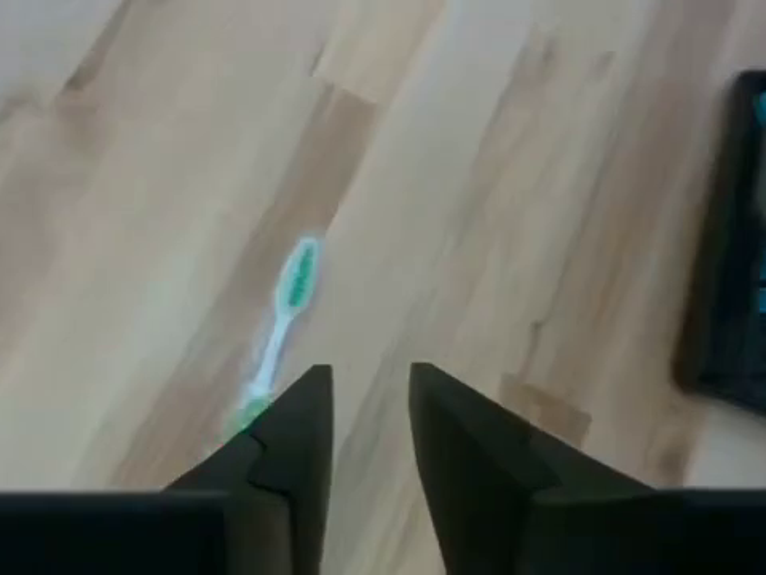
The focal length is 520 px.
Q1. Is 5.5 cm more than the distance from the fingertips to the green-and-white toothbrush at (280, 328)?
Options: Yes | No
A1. No

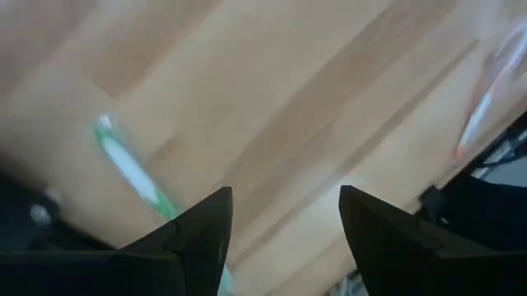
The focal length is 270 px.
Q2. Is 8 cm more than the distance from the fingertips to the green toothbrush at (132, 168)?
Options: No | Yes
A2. No

